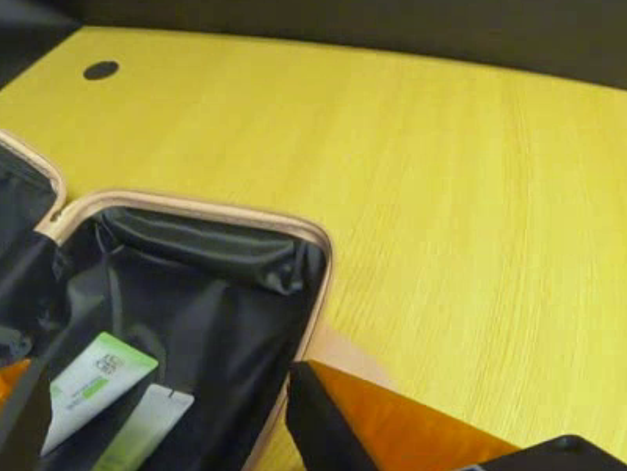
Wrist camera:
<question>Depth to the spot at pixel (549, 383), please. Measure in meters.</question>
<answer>It's 0.359m away.</answer>
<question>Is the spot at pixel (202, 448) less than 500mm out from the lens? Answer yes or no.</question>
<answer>Yes</answer>
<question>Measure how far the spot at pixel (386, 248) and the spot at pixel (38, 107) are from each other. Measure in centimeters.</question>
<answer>It's about 52.7cm.</answer>
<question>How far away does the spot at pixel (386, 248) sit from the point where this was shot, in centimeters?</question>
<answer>It's 45.4cm away.</answer>
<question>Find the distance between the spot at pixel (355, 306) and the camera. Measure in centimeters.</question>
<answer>41.5cm, roughly.</answer>
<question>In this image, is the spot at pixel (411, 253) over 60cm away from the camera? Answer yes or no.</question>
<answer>No</answer>
